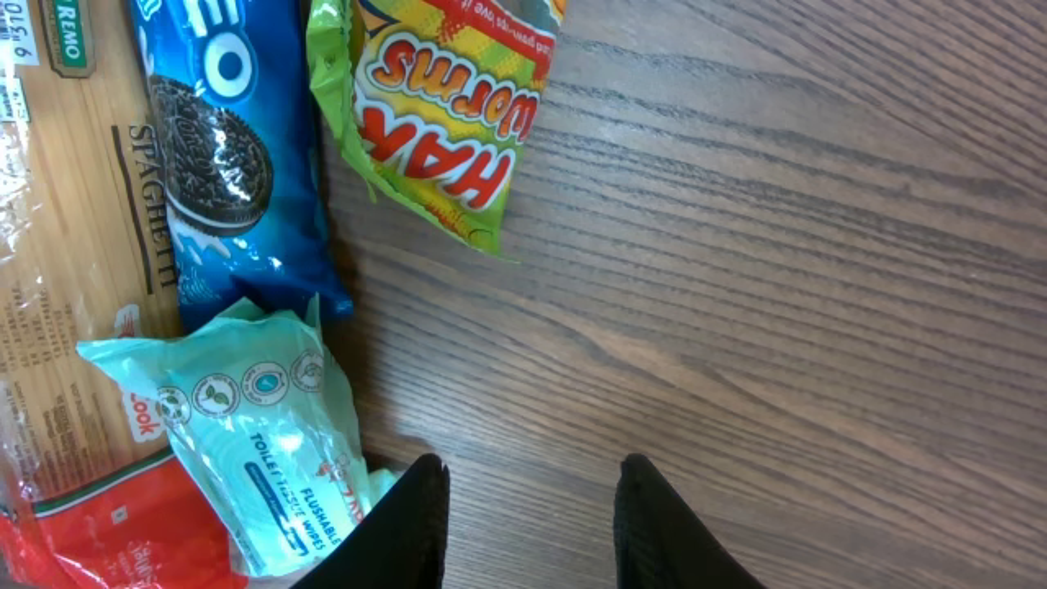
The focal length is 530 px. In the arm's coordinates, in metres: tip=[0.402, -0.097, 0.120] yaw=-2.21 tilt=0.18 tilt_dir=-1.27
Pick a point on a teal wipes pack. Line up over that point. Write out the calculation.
Teal wipes pack: at (238, 382)
Going straight down, the gripper lands at: (491, 281)
Offset right in the image: about -0.084 m
Offset up in the image: about -0.020 m
Image right, in the arm's axes = (cos(yaw), sin(yaw)) = (cos(-2.21), sin(-2.21)) = (-0.597, -0.803)
Image up, in the arm's axes = (-sin(yaw), cos(yaw)) = (0.803, -0.597)
Move = offset right * image right + offset up * image up = -0.084 * (-0.597, -0.803) + (-0.020) * (0.803, -0.597) = (0.034, 0.079) m
Target = tip + move = (0.402, -0.097) + (0.034, 0.079) = (0.436, -0.018) m
Distance to move = sqrt(0.034^2 + 0.079^2) = 0.086 m
Lined up before the move (within 0.02 m)? 0.086 >= 0.02, so no
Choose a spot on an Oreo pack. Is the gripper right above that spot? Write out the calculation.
Oreo pack: at (223, 54)
Going straight down, the gripper lands at: (491, 281)
Offset right in the image: about -0.077 m
Offset up in the image: about 0.079 m
Image right, in the arm's axes = (cos(yaw), sin(yaw)) = (cos(-2.21), sin(-2.21)) = (-0.597, -0.803)
Image up, in the arm's axes = (-sin(yaw), cos(yaw)) = (0.803, -0.597)
Move = offset right * image right + offset up * image up = -0.077 * (-0.597, -0.803) + 0.079 * (0.803, -0.597) = (0.109, 0.015) m
Target = tip + move = (0.402, -0.097) + (0.109, 0.015) = (0.511, -0.082) m
Distance to move = sqrt(0.109^2 + 0.015^2) = 0.110 m
Lined up (within 0.02 m)? 0.110 >= 0.02, so no
